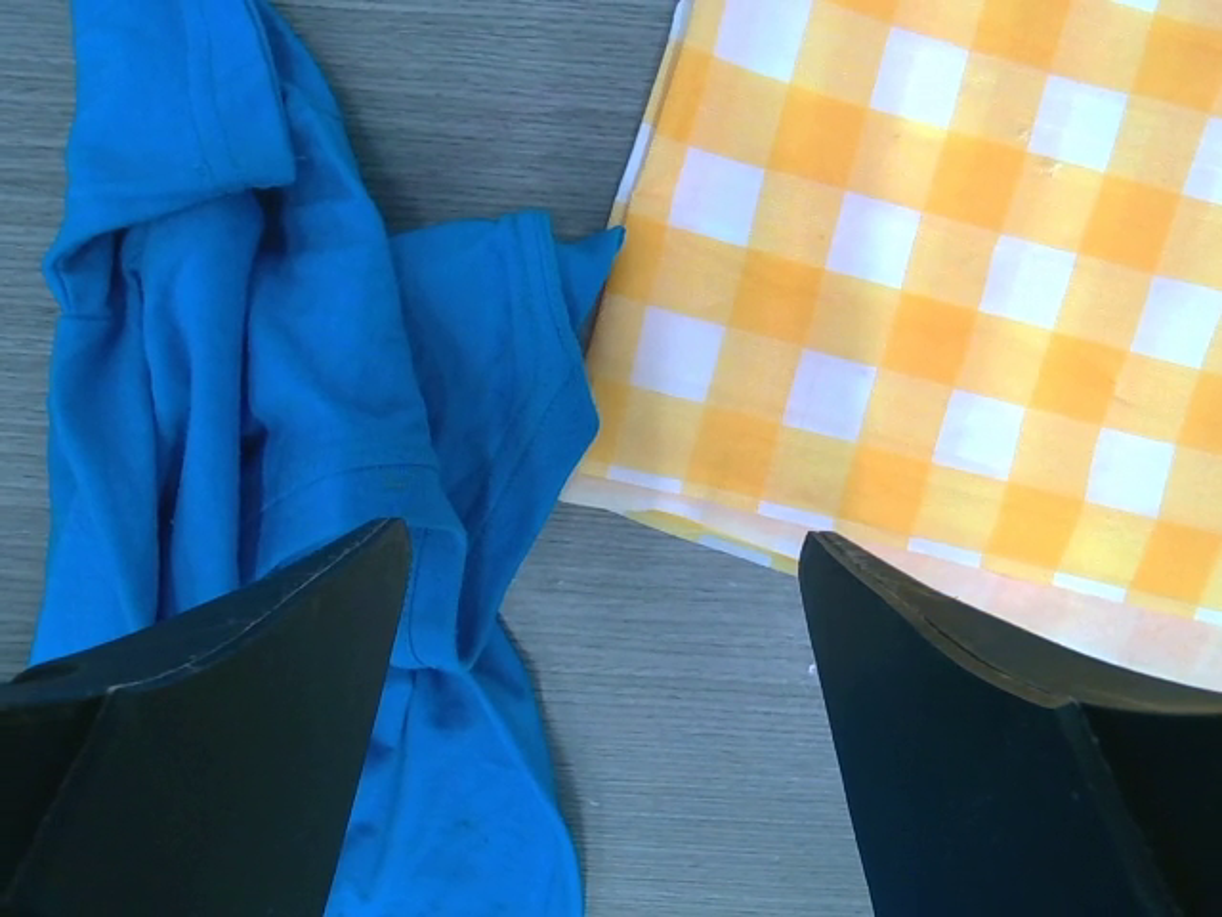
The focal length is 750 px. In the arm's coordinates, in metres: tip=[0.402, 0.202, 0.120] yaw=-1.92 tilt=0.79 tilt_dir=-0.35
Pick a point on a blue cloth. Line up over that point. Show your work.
Blue cloth: pixel (281, 377)
Going straight down, the gripper lands at: (605, 491)
Offset right in the image ~ -0.083 m
Offset up in the image ~ 0.035 m
Image right, in the arm's axes = (cos(yaw), sin(yaw)) = (cos(-1.92), sin(-1.92)) = (-0.342, -0.940)
Image up, in the arm's axes = (-sin(yaw), cos(yaw)) = (0.940, -0.342)
Move = offset right * image right + offset up * image up = -0.083 * (-0.342, -0.940) + 0.035 * (0.940, -0.342) = (0.061, 0.066) m
Goal = tip + move = (0.402, 0.202) + (0.061, 0.066) = (0.463, 0.268) m
Length of the move = sqrt(0.061**2 + 0.066**2) = 0.090 m
Already lined up (within 0.02 m)? 0.090 >= 0.02, so no
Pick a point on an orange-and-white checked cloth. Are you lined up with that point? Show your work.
Orange-and-white checked cloth: pixel (909, 316)
Going straight down, the gripper lands at: (605, 491)
Offset right in the image ~ 0.097 m
Offset up in the image ~ 0.057 m
Image right, in the arm's axes = (cos(yaw), sin(yaw)) = (cos(-1.92), sin(-1.92)) = (-0.342, -0.940)
Image up, in the arm's axes = (-sin(yaw), cos(yaw)) = (0.940, -0.342)
Move = offset right * image right + offset up * image up = 0.097 * (-0.342, -0.940) + 0.057 * (0.940, -0.342) = (0.020, -0.111) m
Goal = tip + move = (0.402, 0.202) + (0.020, -0.111) = (0.422, 0.091) m
Length of the move = sqrt(0.020**2 + (-0.111)**2) = 0.113 m
Lined up (within 0.02 m)? 0.113 >= 0.02, so no
